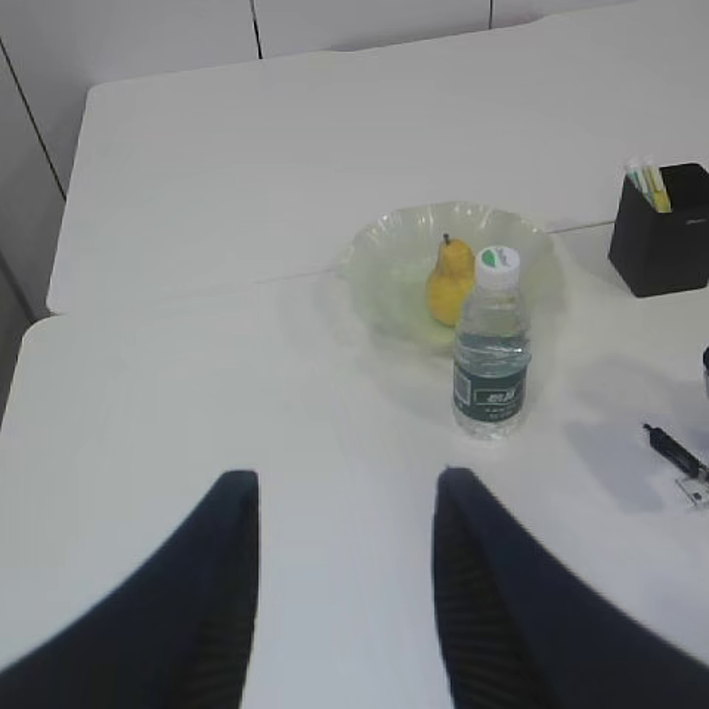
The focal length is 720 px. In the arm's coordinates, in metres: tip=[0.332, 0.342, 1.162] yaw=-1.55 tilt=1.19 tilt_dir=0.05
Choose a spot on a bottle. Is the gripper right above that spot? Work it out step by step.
Bottle: at (494, 347)
Going straight down, the gripper lands: below the picture
Gap right in the picture: about 0.099 m
Gap up in the picture: about 0.326 m
Picture right, in the arm's axes = (cos(yaw), sin(yaw)) = (cos(-1.55), sin(-1.55)) = (0.021, -1.000)
Picture up, in the arm's axes = (-sin(yaw), cos(yaw)) = (1.000, 0.021)
Move = gap right * picture right + gap up * picture up = 0.099 * (0.021, -1.000) + 0.326 * (1.000, 0.021) = (0.328, -0.092) m
Goal = tip + move = (0.332, 0.342) + (0.328, -0.092) = (0.660, 0.250) m
Distance to move = sqrt(0.328^2 + (-0.092)^2) = 0.341 m
Lined up (within 0.02 m)? 0.341 >= 0.02, so no
